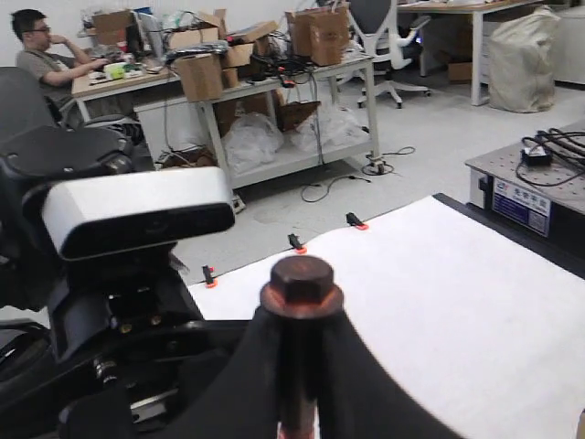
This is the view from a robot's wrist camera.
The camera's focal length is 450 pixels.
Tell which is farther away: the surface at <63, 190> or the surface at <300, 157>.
The surface at <300, 157>.
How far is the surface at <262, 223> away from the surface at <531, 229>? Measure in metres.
Roughly 1.71 m.
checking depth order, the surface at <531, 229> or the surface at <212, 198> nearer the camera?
The surface at <212, 198>.
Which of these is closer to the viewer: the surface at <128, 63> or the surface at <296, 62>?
The surface at <296, 62>.
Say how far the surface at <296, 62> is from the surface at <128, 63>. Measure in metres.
Roughly 1.28 m.
